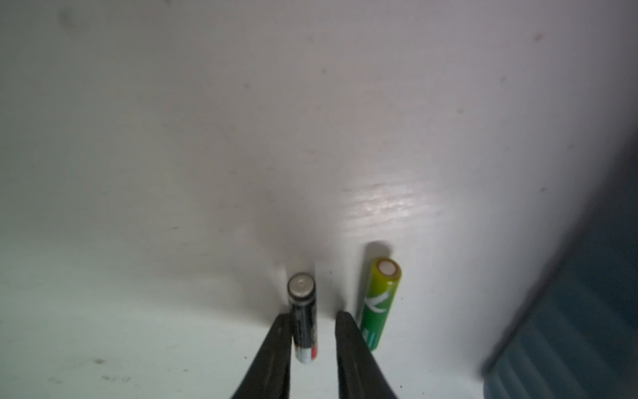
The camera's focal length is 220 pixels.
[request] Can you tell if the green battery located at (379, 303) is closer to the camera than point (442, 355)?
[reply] yes
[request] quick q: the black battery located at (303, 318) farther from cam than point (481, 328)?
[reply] no
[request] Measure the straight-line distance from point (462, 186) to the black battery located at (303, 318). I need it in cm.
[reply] 6.6 centimetres
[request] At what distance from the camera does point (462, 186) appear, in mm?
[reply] 65 millimetres
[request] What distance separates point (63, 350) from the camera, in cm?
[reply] 9.1 centimetres
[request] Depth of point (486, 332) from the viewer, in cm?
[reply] 11.5 centimetres
